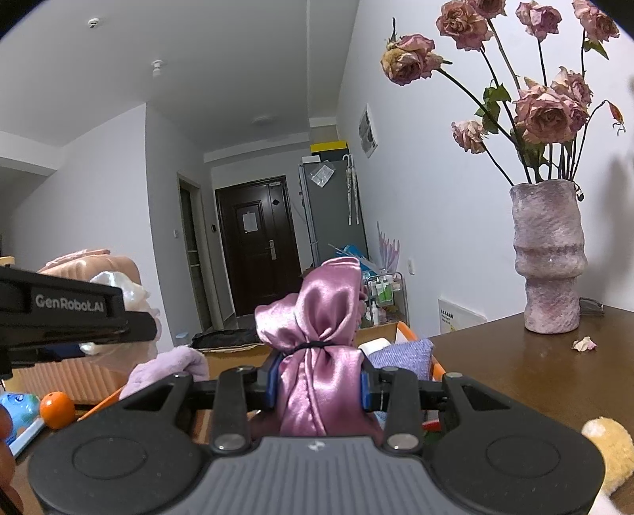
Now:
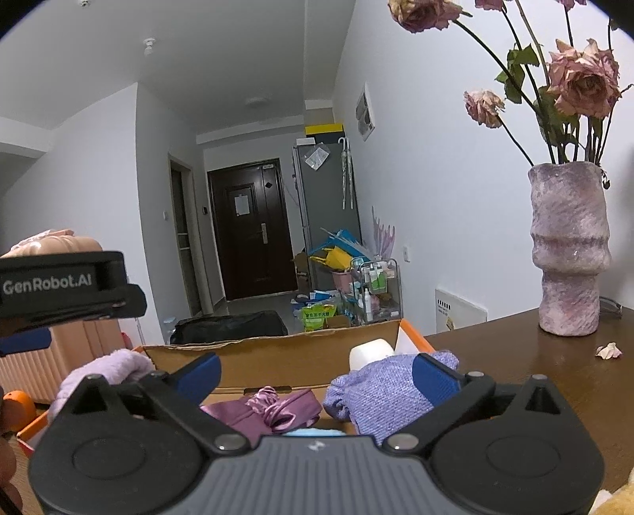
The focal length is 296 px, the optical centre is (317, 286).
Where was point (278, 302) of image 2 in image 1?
hidden
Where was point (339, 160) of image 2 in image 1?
[344, 177]
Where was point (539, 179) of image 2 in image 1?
[518, 197]
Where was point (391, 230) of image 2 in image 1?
[396, 244]
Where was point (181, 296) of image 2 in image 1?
[192, 312]
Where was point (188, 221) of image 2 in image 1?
[197, 238]
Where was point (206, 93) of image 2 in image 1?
[212, 112]
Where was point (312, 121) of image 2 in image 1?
[317, 138]
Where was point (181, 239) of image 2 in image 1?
[191, 256]
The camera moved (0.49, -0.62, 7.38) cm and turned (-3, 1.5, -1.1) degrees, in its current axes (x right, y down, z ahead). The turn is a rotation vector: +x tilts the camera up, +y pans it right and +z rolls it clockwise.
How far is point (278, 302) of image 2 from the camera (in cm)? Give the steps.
Same point in image 1: hidden, so can't triangulate
Depth ≈ 420.0 cm
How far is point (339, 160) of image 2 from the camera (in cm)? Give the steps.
Same point in image 1: (344, 177)
Lens distortion: too large to triangulate
Depth ≈ 274.2 cm
